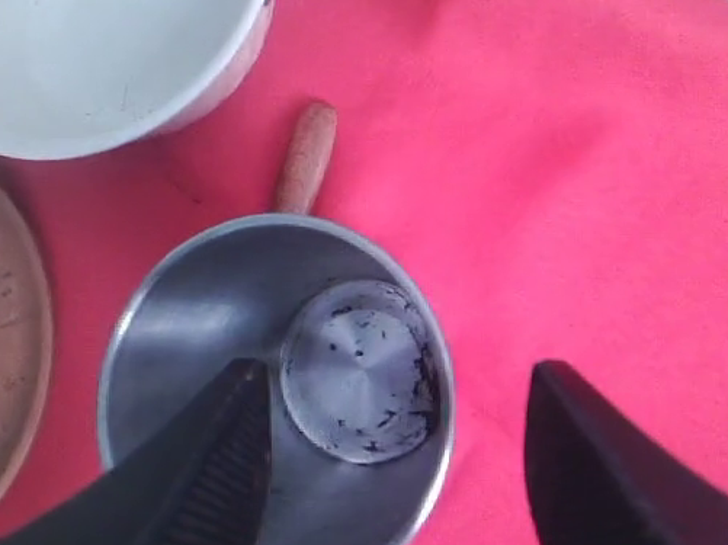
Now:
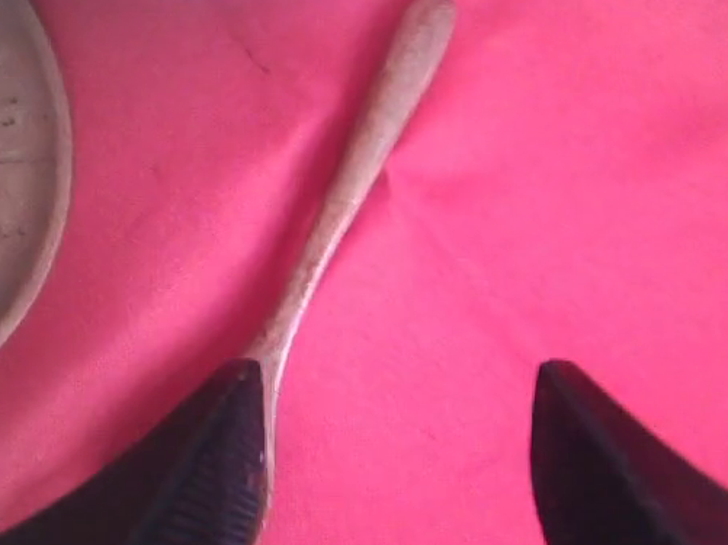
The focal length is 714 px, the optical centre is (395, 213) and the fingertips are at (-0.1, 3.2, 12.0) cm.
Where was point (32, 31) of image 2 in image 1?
[11, 217]
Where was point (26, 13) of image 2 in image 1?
[6, 206]
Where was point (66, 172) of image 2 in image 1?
[47, 320]
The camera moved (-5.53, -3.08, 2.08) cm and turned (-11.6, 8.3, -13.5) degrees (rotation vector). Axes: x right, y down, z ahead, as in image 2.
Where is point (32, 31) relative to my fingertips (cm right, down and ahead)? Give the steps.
Same point in image 1: (11, 217)
Lens distortion: small
Without the rotation = (11, 217) rotated by (11.6, -8.3, 13.5) degrees = (-121, -52)
Disparity in x = -121 − 32 = -153 px
Pixels from centre = -121 − 395 = -516 px
Depth = (focal length × move right − pixels from centre × move ahead) / disparity = (714 × (-5.53) − (-516) × 2.08) / (-153) = (-3948.42 − (-1073.28)) / (-153) = -2875.14 / (-153) = 18.8 cm
Right of the camera ≈ -9.4 cm
Down from the camera ≈ -4.7 cm
Offset = (right, down, depth) − fingertips = (-9.4, -4.7, 18.8) − (-0.1, 3.2, 12.0) = (-9.3, -7.9, 6.8) cm
Would closing now pinch that exact spot? no
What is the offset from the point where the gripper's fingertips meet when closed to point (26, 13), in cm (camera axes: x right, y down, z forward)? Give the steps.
Same point in image 1: (6, 206)
Lens distortion: small
Without the rotation = (6, 206) rotated by (11.6, -8.3, 13.5) degrees = (-126, -66)
Disparity in x = -126 − 26 = -152 px
Pixels from centre = -126 − 395 = -521 px
Depth = (focal length × move right − pixels from centre × move ahead) / disparity = (714 × (-5.53) − (-521) × 2.08) / (-152) = (-3948.42 − (-1083.68)) / (-152) = -2864.74 / (-152) = 18.8 cm
Right of the camera ≈ -9.5 cm
Down from the camera ≈ -5.2 cm
Offset = (right, down, depth) − fingertips = (-9.5, -5.2, 18.8) − (-0.1, 3.2, 12.0) = (-9.4, -8.4, 6.8) cm
Would closing now pinch that exact spot? no
